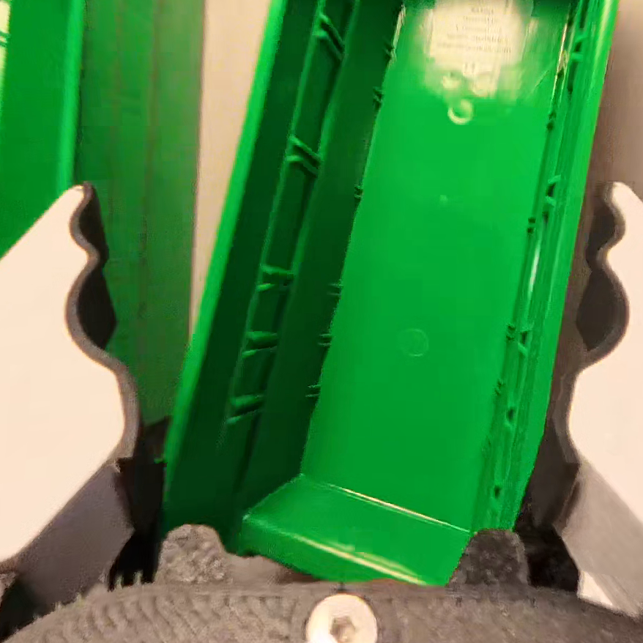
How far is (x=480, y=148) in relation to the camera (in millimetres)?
237

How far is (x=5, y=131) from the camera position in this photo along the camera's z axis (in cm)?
27.8

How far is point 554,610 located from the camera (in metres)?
0.06

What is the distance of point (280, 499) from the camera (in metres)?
0.25

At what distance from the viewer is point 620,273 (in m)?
0.10

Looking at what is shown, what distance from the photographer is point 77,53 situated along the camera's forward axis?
19.8 centimetres

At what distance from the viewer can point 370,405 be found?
26.0cm
